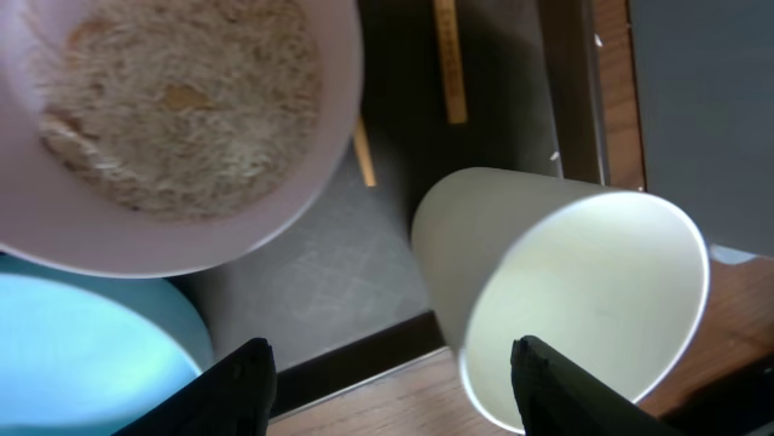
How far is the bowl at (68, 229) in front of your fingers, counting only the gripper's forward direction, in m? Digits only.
0.031
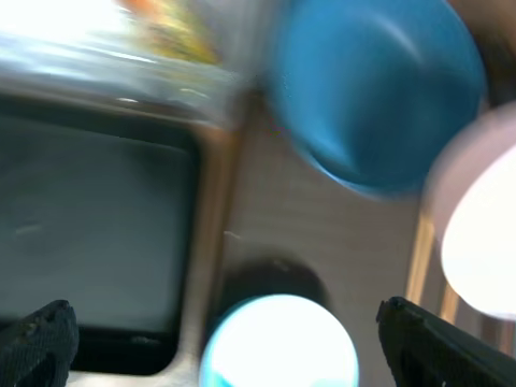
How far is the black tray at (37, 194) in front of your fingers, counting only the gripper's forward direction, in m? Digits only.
0.180
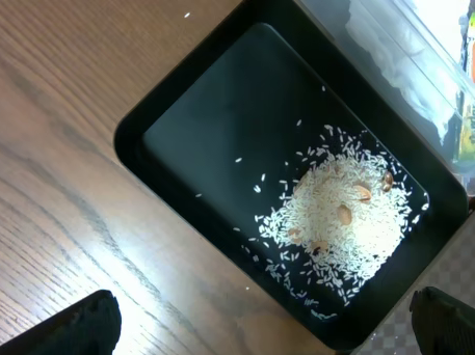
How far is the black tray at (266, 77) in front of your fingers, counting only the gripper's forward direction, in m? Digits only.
0.251
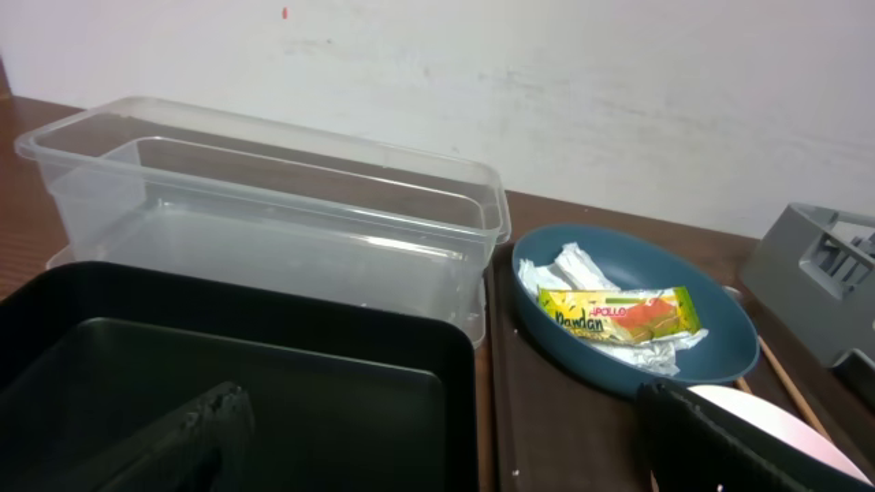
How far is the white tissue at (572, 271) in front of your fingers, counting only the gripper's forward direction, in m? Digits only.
0.282
